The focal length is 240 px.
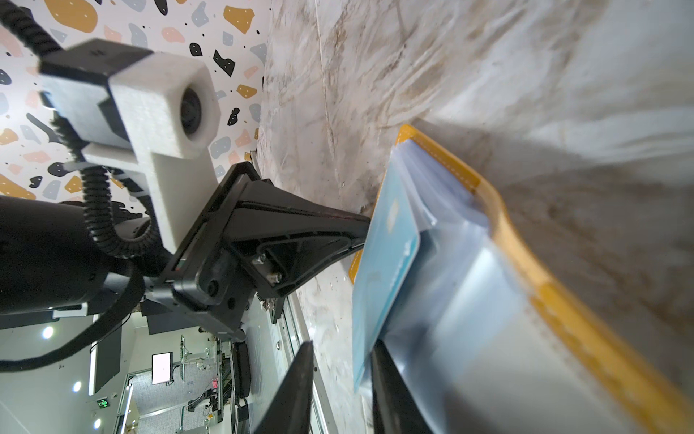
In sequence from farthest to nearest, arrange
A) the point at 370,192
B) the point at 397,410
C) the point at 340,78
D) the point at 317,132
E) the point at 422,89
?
1. the point at 317,132
2. the point at 340,78
3. the point at 370,192
4. the point at 422,89
5. the point at 397,410

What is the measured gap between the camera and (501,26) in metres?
0.087

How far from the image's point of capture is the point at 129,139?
0.091 meters

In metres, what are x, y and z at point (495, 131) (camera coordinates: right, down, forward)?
(0.056, -0.028, 0.088)

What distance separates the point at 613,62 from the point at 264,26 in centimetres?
58.3

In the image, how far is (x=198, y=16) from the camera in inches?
17.79

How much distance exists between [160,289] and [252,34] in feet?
1.768

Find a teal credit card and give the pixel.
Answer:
[383,263]

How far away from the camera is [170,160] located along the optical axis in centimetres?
10.7

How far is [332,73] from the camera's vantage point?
8.12 inches

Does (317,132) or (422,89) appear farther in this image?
(317,132)

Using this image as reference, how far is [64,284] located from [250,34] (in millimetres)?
525

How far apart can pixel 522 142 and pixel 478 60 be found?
37 millimetres

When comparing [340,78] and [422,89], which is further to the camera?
[340,78]

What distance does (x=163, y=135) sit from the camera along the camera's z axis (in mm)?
90

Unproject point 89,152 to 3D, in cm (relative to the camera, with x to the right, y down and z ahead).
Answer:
(-10.2, -2.3, 9.8)

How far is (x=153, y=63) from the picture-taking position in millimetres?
89

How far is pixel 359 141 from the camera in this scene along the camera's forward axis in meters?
0.169
